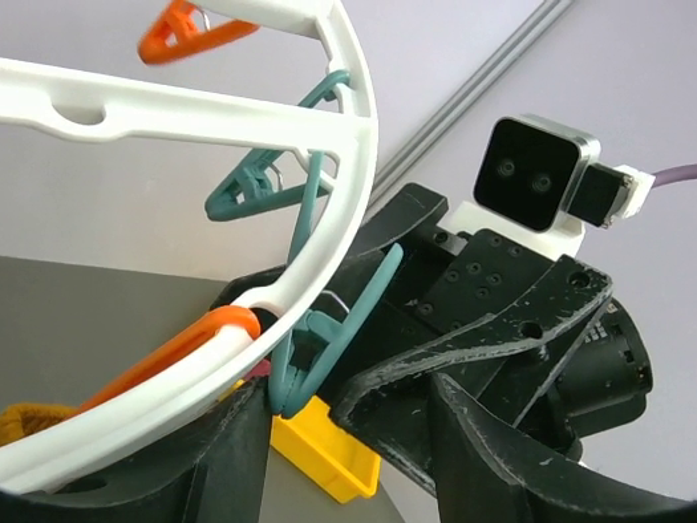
<question>What lateral offset do the fingertips have to make up to be aligned with the orange clip at x=199, y=332?</question>
<answer>Left 3.2 cm.</answer>
<question>how much to nudge the hand left or right for the teal clip at x=294, y=385</question>
<answer>Left 1.5 cm.</answer>
